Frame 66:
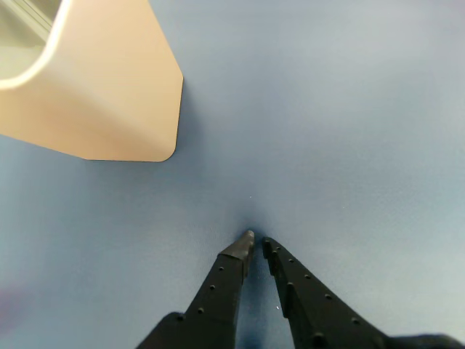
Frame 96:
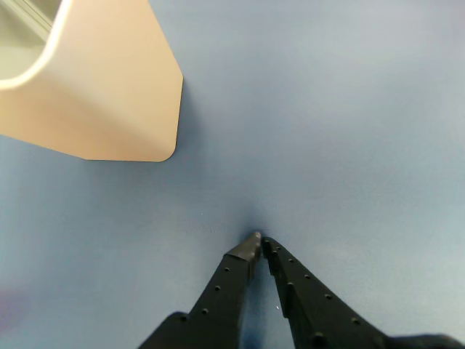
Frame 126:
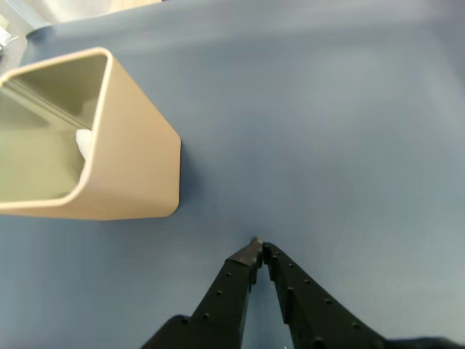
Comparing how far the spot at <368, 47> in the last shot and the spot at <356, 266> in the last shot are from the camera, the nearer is the spot at <356, 266> in the last shot.
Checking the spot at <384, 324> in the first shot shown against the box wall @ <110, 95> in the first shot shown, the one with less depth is the box wall @ <110, 95> in the first shot shown.
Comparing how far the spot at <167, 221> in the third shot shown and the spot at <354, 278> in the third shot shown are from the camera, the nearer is the spot at <354, 278> in the third shot shown.
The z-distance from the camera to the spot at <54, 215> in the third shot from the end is 18.3 cm.
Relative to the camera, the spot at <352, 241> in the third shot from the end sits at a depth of 14.7 cm.
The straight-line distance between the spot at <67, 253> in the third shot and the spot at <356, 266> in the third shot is 28.7 cm.
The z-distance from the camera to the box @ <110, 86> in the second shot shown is 10.3 cm.
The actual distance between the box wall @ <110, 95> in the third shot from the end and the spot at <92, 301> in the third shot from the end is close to 17.8 cm.
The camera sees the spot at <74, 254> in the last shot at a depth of 19.4 cm.
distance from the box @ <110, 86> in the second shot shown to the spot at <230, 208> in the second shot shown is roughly 12.3 cm
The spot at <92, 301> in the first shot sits 16.0 cm from the camera.
